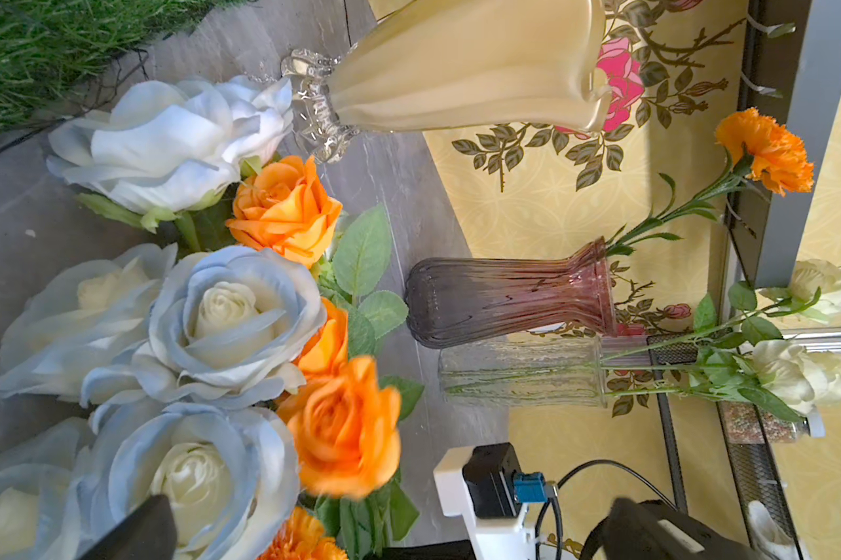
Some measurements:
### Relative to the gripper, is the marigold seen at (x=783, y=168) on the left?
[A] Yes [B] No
B

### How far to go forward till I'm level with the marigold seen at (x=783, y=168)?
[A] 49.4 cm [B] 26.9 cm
B

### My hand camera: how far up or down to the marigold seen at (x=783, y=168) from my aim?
0.4 cm up

